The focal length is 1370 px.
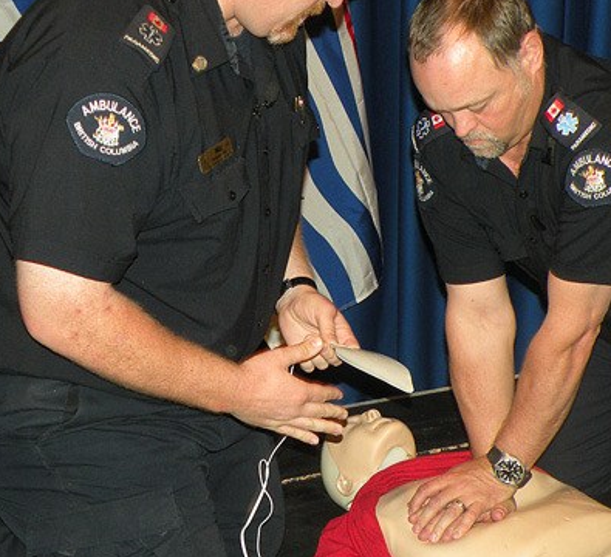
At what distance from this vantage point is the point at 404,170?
3.10 m

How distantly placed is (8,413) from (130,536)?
0.25m

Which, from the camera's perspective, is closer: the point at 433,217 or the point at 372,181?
the point at 433,217

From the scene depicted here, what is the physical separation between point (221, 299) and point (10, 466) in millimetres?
395

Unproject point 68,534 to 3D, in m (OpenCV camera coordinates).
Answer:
(-0.34, 0.37, 1.97)

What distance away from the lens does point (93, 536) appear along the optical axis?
1969 mm

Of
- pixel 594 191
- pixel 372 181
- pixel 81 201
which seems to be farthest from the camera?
pixel 372 181

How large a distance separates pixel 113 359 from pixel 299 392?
0.26 meters

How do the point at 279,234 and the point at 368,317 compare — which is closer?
the point at 279,234

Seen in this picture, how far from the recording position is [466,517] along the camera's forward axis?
2.12 m

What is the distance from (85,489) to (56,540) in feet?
0.28

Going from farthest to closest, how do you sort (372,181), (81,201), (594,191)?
(372,181), (594,191), (81,201)

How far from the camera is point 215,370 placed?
1.85 meters

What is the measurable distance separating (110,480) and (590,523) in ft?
2.43

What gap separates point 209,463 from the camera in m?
2.23

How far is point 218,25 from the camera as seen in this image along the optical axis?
1.88 meters

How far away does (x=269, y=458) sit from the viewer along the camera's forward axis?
7.50 ft

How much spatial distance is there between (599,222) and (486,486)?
46 cm

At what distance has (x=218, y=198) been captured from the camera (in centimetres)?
192

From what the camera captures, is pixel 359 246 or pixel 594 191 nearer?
pixel 594 191

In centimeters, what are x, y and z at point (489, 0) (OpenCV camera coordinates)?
(27, -40, 198)

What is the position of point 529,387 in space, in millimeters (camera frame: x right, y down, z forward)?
(354, 172, 2154)

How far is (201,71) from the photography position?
1.87 m
